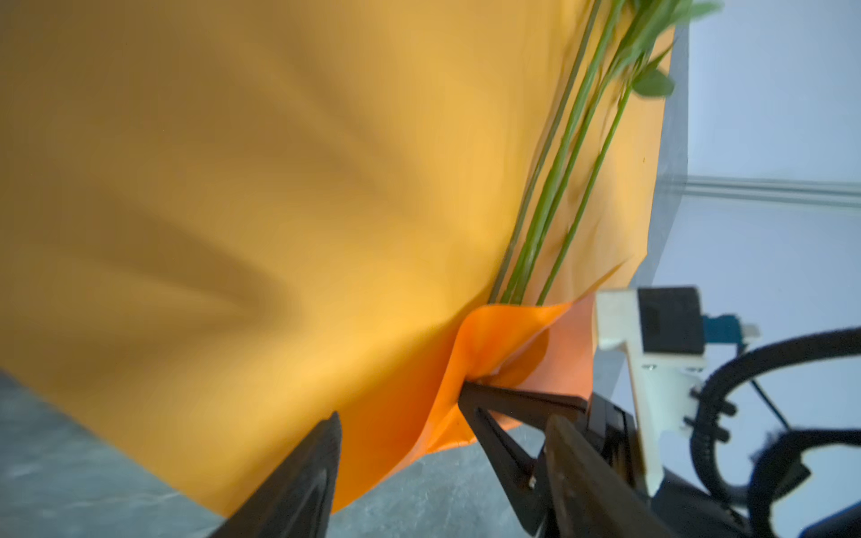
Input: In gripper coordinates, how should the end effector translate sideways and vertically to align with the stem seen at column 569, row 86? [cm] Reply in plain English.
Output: In the gripper's frame, pointing the fingers straight at the stem seen at column 569, row 86 calls for a shift of 10.2 cm right and 9.7 cm up.
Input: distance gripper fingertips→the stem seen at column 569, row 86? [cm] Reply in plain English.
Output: The Euclidean distance from the gripper fingertips to the stem seen at column 569, row 86 is 23.7 cm.
